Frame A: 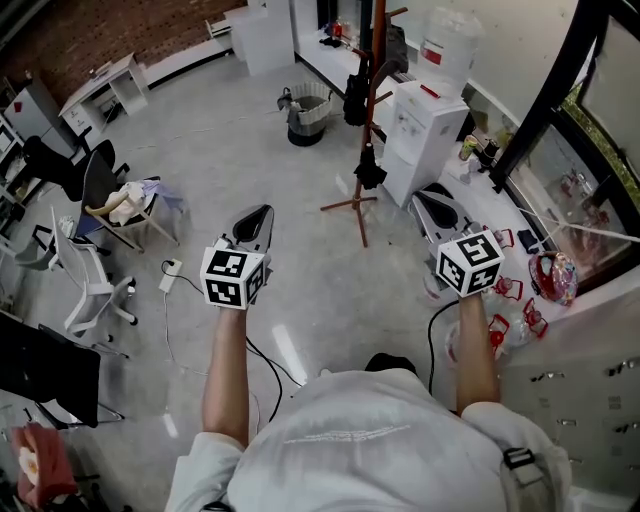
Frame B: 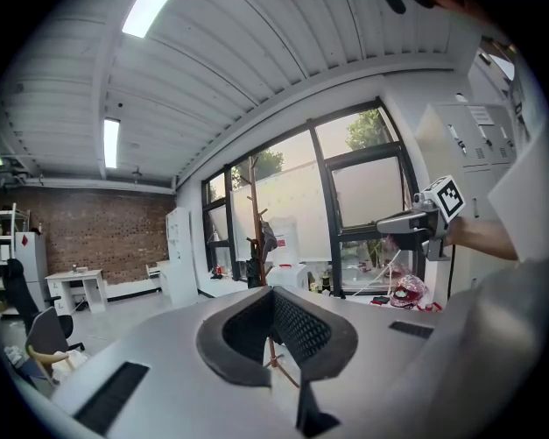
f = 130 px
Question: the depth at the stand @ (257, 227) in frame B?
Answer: That's 81 centimetres.

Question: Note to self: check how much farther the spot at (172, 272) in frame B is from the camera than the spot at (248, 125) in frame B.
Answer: 43 centimetres farther.

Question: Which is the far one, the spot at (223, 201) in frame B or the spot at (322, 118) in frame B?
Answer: It would be the spot at (223, 201) in frame B.

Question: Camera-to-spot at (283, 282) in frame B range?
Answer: The depth is 108 centimetres.

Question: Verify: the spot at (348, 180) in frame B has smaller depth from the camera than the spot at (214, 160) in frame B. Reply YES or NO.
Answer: YES

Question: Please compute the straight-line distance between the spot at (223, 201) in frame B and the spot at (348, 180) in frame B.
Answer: Around 210 centimetres, point to point.

